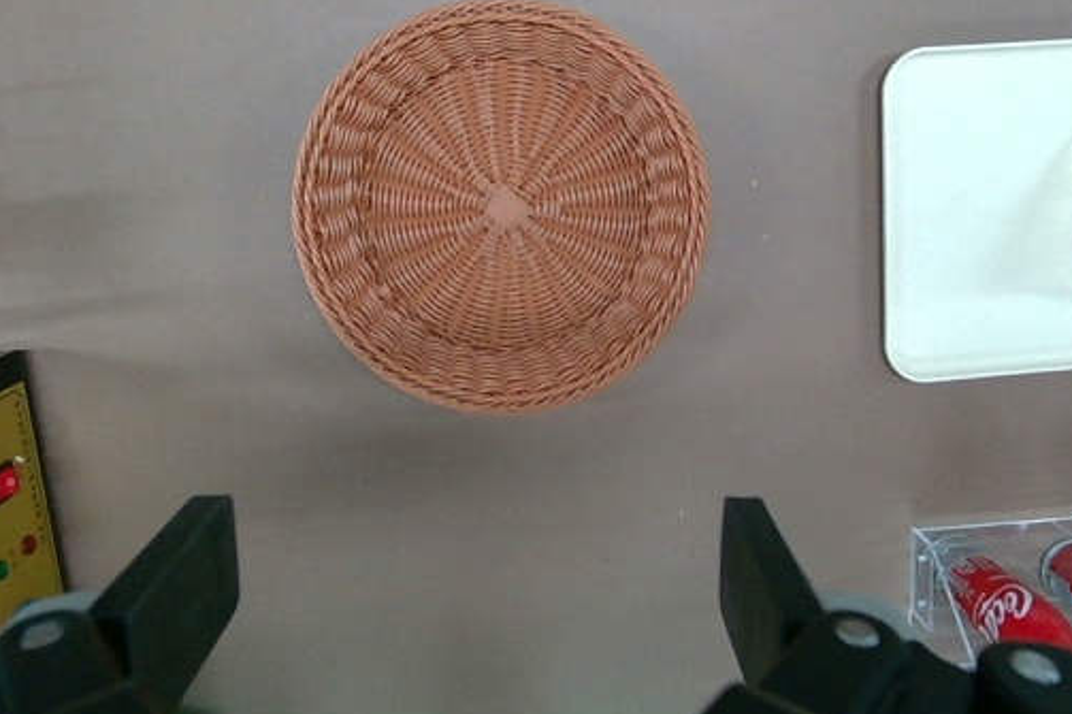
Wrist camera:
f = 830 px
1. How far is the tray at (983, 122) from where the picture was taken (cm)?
64.7 cm
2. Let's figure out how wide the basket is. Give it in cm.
28.9 cm
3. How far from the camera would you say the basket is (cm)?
62.1 cm
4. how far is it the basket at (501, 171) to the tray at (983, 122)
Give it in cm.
38.0 cm
